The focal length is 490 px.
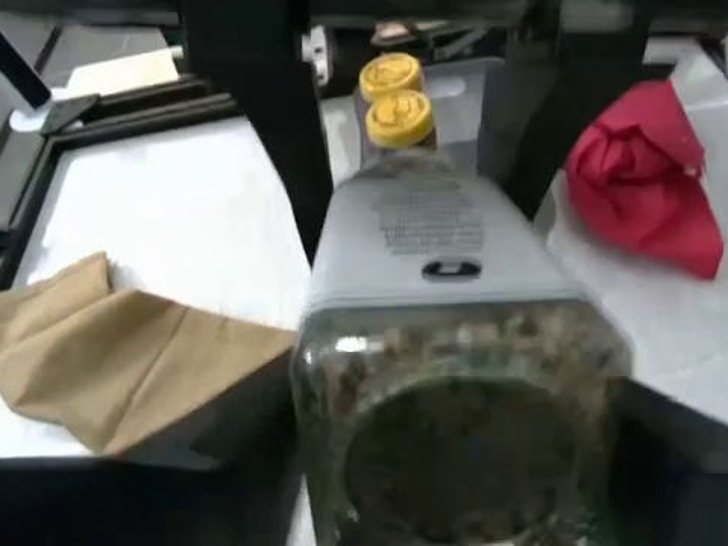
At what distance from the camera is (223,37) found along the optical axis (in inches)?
4.14

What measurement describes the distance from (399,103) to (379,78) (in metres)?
0.042

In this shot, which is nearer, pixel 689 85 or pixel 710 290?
pixel 710 290

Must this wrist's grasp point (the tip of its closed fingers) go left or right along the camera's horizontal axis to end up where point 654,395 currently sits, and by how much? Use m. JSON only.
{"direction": "right", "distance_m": 0.030}

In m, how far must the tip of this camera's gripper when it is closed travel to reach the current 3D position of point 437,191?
0.041

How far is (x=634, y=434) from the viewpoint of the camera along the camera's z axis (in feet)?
0.218

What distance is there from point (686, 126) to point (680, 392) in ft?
0.717

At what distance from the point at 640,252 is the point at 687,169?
7.2cm

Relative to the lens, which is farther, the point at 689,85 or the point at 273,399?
the point at 689,85

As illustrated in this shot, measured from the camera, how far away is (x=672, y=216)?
14.39 inches

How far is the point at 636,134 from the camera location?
1.164ft

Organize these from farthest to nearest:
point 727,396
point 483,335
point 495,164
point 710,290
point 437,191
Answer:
point 710,290, point 727,396, point 495,164, point 437,191, point 483,335

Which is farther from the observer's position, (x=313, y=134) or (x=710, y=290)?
(x=710, y=290)

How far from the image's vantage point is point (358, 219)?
104 mm

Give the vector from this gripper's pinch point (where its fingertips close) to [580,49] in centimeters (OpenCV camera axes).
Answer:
(3.7, -7.4, 0.7)

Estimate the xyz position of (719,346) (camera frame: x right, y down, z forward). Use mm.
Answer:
(249, 52, 329)

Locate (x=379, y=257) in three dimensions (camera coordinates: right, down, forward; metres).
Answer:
(0.003, -0.003, 0.086)

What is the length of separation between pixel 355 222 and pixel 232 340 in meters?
0.317

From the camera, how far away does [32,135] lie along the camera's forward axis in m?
2.224

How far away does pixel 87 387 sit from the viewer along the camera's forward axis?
38.2cm

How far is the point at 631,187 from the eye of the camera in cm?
37.3

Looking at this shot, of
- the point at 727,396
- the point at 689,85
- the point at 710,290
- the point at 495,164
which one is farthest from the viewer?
the point at 689,85

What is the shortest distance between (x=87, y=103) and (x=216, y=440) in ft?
2.235

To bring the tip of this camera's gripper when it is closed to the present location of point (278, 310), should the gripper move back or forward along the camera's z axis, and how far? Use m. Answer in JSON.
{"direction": "forward", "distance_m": 0.307}

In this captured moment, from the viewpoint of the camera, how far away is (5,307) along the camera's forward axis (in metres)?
0.452

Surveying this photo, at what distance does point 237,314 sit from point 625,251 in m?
0.323

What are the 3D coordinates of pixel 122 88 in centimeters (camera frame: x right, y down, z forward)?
(-31.2, -23.8, 64.8)
